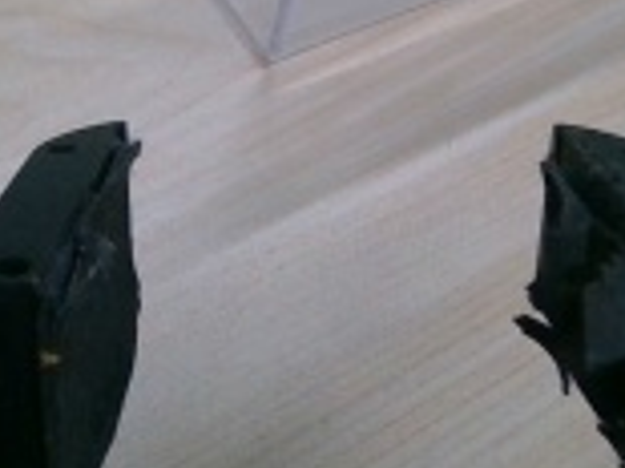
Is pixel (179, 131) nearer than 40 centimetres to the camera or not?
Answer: yes
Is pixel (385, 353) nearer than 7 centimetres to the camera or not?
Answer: no
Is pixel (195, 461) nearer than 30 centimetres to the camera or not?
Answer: yes
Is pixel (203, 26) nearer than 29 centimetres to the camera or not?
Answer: yes
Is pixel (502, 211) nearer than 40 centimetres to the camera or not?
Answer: yes
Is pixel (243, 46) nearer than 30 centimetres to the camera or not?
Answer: yes
